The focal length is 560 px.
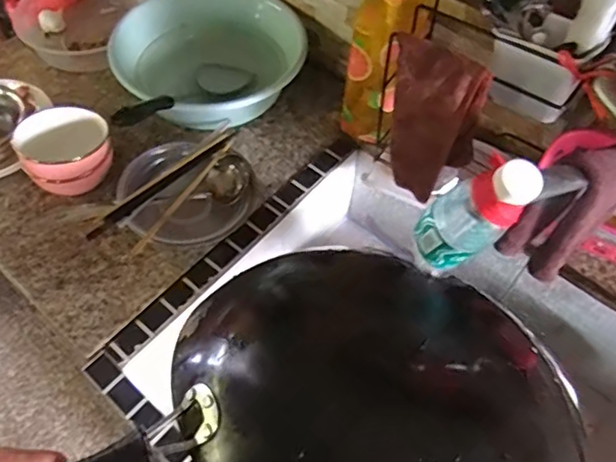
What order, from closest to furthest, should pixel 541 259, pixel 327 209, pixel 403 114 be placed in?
pixel 541 259 → pixel 403 114 → pixel 327 209

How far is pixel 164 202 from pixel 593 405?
2.339ft

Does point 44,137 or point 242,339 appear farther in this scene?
point 44,137

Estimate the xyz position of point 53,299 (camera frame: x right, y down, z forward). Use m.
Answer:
(-0.329, 0.088, 0.709)

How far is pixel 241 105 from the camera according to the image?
808mm

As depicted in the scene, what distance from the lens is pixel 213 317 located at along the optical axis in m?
0.564

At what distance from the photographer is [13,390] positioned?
1.360m

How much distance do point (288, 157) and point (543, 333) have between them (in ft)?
1.526

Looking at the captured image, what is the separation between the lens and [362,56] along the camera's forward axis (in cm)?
75.3

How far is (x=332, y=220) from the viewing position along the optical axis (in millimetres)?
980

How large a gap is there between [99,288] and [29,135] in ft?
0.770

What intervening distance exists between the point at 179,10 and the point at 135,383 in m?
0.613

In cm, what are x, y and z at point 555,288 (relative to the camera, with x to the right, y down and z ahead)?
(34.3, 7.9, 81.2)

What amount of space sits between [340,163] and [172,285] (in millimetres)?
319

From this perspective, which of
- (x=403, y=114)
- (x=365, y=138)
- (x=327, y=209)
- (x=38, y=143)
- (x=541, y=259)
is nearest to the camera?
(x=541, y=259)

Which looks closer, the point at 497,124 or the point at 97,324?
the point at 97,324

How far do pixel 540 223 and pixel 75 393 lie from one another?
1.189 m

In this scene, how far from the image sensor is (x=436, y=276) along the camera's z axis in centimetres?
56.6

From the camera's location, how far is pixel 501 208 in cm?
43.8

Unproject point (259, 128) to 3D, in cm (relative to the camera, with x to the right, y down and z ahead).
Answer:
(-7.9, -16.5, 89.6)

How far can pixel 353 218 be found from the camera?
3.319 ft

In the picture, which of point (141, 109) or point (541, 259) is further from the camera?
point (141, 109)

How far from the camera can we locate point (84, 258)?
29.43 inches
